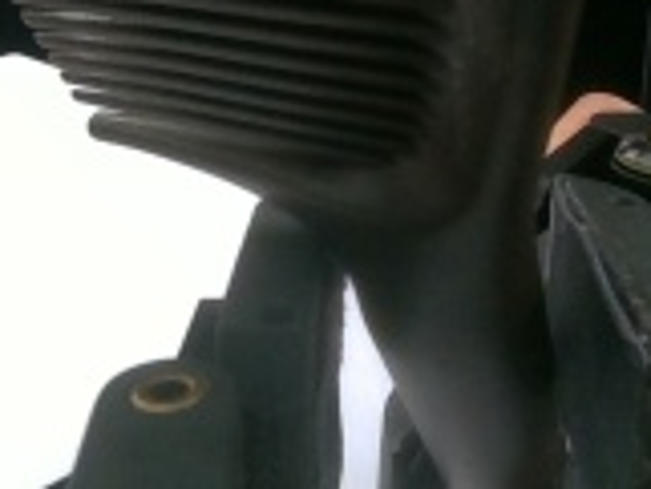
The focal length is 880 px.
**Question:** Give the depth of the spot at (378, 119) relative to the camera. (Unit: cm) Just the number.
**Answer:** 7.4

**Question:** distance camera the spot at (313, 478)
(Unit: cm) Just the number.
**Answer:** 7.9

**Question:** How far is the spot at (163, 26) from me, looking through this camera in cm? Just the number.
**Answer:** 7.4

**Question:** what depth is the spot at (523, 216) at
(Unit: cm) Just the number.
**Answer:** 8.0

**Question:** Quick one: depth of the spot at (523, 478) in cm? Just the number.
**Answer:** 11.6

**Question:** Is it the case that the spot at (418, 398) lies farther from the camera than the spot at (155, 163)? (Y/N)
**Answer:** N

